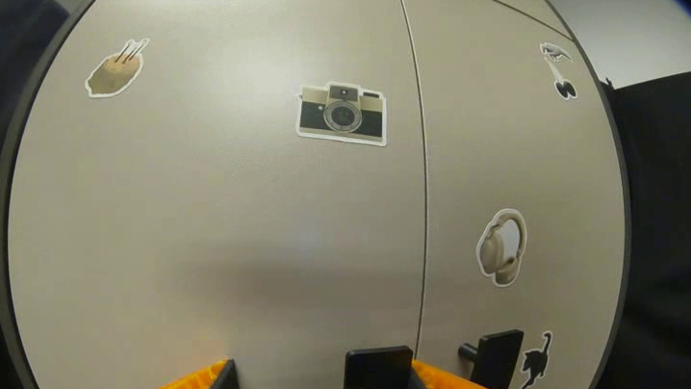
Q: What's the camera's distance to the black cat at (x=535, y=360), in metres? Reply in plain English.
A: Looking through the camera, the black cat at (x=535, y=360) is about 0.179 metres away.
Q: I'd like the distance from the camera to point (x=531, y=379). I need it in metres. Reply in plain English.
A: The z-distance from the camera to point (x=531, y=379) is 0.176 metres.
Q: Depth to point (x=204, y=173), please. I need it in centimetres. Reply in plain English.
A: Along the camera's viewing axis, point (x=204, y=173) is 14.8 centimetres out.
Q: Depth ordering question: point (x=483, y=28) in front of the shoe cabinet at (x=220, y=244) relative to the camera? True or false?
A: False.
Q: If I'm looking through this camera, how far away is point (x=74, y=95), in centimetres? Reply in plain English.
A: Seen from the camera, point (x=74, y=95) lies at a depth of 13.6 centimetres.
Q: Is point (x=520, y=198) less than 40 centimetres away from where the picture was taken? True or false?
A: True.
